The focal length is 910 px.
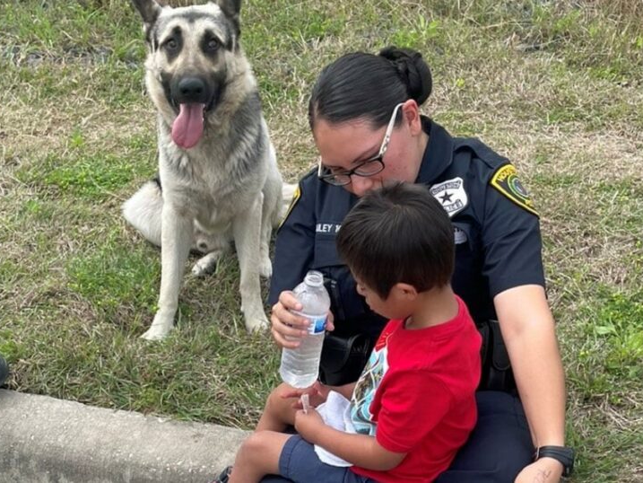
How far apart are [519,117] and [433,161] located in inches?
128

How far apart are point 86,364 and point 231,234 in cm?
112

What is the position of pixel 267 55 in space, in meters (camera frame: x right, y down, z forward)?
(-0.38, -1.31, 6.39)

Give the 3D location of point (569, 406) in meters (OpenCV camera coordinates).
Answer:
(0.88, 0.58, 3.19)

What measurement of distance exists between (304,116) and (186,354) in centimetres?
261

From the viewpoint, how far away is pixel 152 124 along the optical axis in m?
5.77

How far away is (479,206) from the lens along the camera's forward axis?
2581 millimetres

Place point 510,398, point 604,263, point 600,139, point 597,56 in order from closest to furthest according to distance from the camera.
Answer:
point 510,398 < point 604,263 < point 600,139 < point 597,56

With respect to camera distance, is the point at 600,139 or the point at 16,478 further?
the point at 600,139

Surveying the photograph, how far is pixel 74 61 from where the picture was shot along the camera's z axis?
6468 mm

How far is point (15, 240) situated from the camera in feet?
14.5

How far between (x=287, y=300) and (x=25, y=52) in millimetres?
4816

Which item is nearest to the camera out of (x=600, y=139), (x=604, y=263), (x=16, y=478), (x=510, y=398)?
(x=510, y=398)

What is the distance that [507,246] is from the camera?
2.49 meters

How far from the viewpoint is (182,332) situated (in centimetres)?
376

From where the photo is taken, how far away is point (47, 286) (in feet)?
13.1

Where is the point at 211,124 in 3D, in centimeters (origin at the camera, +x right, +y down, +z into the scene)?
(-47, -50, 391)

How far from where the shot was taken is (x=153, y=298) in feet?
13.2

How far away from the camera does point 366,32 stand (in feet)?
21.8

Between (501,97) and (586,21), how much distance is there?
1239 mm

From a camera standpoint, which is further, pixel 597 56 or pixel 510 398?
pixel 597 56

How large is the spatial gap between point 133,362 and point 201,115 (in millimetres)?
1064

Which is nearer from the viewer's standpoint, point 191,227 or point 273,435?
point 273,435
